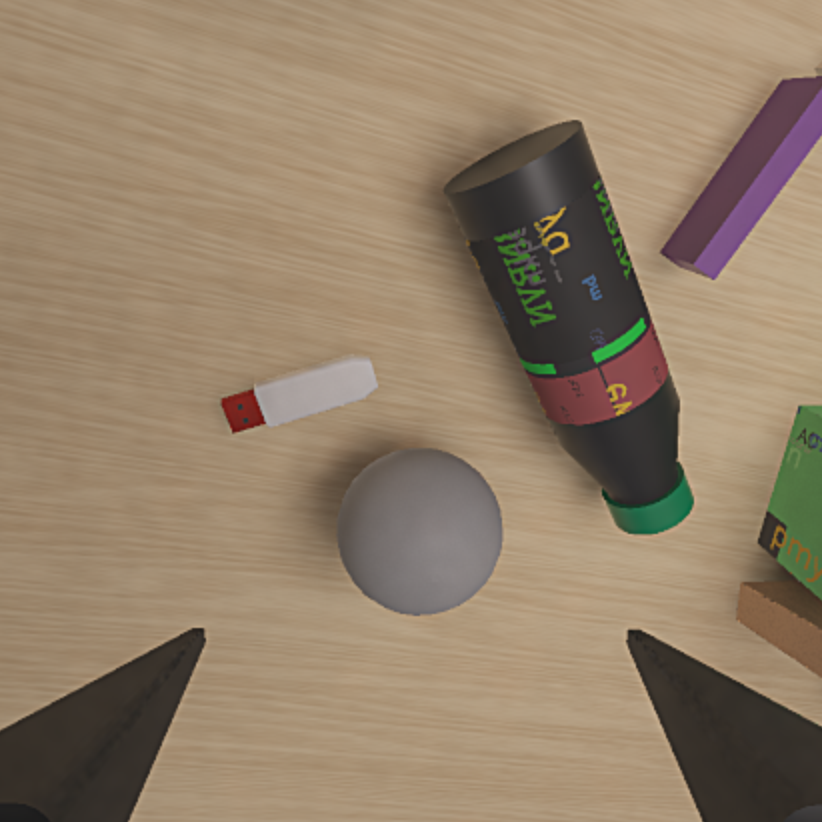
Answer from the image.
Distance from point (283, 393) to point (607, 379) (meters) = 0.105
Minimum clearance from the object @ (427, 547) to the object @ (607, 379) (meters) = 0.028
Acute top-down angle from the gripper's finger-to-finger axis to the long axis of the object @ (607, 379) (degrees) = 63
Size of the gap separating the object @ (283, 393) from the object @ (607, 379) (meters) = 0.046
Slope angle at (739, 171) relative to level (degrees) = 90
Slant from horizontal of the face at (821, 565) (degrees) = 90
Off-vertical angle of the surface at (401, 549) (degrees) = 60
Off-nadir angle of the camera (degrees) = 24
